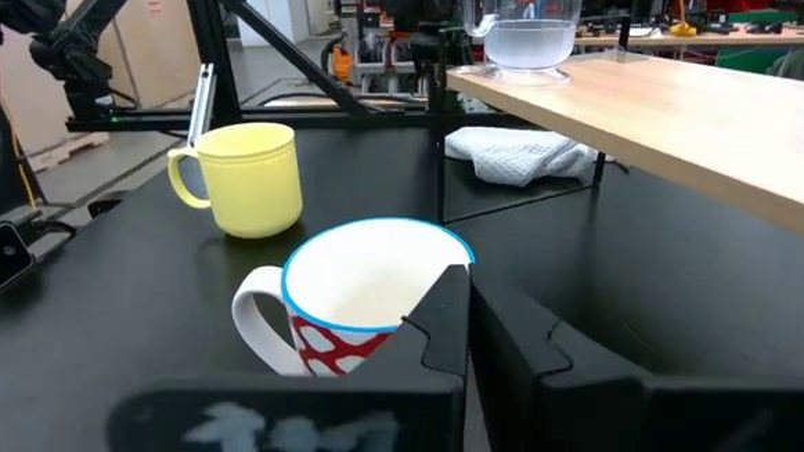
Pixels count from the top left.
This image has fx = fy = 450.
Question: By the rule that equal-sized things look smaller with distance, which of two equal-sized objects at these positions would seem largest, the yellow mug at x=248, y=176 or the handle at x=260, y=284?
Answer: the handle

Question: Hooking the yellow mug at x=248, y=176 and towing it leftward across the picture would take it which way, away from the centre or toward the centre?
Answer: away from the centre

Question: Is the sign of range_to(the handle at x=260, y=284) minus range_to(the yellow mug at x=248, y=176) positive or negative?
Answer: negative

